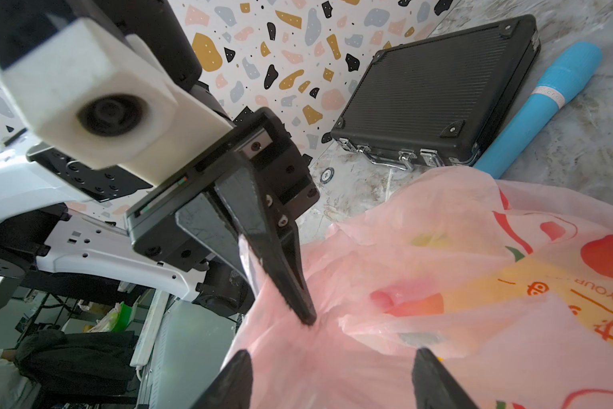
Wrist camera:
What planar move lines the claw up with the black case near 431,100, no forward motion, in inches?
5.6 inches right, then 1.8 inches up
Say the move that gets the fingers lined up with the blue cylinder near 564,80. Answer in inches.
10.3 inches right, then 2.9 inches up
Does the TCP fall short of the blue cylinder near 564,80 after 20 inches along its heading?
no
Is the gripper going to be short of the black case near 431,100 even after moving 30 inches in the direction it points?
no
